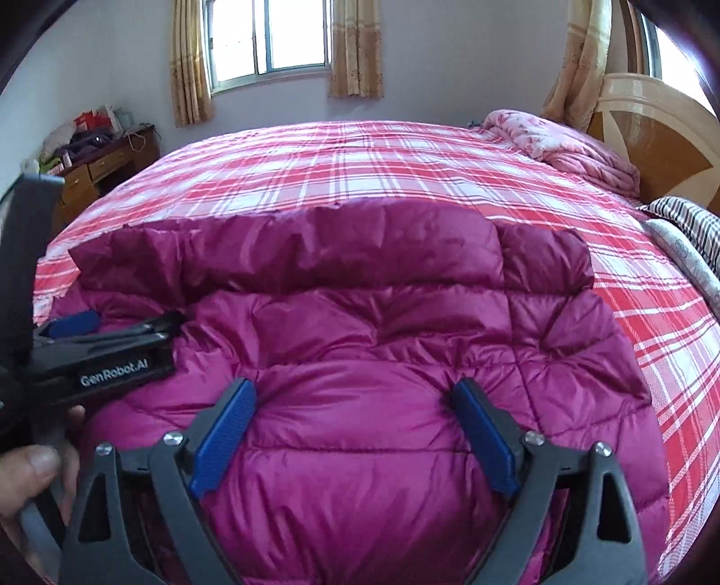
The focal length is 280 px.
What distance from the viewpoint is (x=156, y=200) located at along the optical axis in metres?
0.395

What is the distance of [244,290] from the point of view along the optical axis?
149mm

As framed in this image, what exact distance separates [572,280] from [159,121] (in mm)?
2535

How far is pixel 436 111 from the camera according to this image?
5.025ft

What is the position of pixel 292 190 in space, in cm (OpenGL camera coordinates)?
(-7.7, 14.6, -33.8)

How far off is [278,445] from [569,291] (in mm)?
182

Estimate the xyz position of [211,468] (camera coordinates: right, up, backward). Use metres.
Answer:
(-0.045, -0.054, -0.067)

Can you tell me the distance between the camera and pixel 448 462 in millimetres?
84

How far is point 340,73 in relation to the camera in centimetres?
130.5

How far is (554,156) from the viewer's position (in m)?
0.510

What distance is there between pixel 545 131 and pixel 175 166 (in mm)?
1066

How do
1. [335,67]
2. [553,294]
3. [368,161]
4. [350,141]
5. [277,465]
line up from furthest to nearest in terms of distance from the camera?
1. [335,67]
2. [350,141]
3. [368,161]
4. [553,294]
5. [277,465]

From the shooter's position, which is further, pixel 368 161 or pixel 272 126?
pixel 272 126

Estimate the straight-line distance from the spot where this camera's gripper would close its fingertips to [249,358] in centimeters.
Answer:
5.2

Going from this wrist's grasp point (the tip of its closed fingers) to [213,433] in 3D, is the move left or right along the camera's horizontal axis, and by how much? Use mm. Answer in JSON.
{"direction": "left", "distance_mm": 46}

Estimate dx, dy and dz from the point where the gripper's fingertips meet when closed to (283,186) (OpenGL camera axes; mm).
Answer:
(-94, 195, -222)

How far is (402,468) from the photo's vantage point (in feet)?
0.276

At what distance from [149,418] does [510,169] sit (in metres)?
0.633

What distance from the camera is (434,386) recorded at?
0.114 m

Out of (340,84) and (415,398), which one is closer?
(415,398)

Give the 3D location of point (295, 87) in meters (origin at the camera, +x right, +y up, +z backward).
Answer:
(-0.374, 1.478, -1.446)

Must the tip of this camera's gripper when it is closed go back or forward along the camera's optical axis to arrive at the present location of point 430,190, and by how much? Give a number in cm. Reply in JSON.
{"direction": "forward", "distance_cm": 19.9}

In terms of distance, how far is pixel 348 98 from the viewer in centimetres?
151.1

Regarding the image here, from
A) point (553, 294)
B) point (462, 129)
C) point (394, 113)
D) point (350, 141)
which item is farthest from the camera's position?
point (394, 113)

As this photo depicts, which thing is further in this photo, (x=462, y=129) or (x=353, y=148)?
(x=462, y=129)

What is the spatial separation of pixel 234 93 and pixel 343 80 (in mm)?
805

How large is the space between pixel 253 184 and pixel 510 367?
40.5 centimetres
